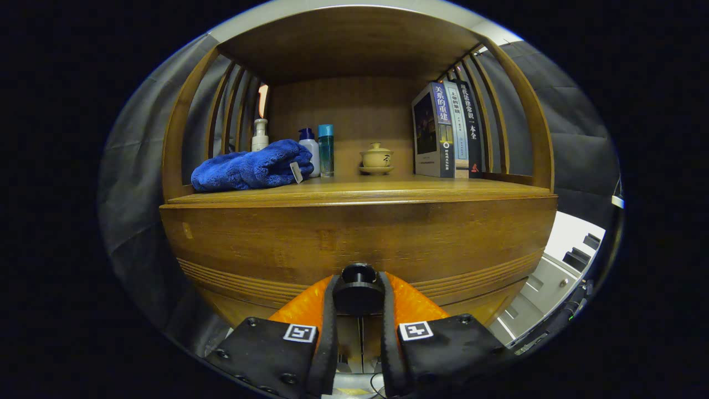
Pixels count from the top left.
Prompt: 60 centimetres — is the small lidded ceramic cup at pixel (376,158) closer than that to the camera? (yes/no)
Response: yes

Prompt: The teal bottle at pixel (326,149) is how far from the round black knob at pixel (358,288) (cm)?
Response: roughly 38.2 centimetres

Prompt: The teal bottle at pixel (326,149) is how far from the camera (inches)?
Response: roughly 16.4 inches

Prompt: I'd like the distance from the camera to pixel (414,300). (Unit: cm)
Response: roughly 10.2 centimetres

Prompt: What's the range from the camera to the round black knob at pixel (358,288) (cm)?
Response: roughly 11.6 centimetres

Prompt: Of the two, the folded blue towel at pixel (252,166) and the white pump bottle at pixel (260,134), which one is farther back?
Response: the white pump bottle

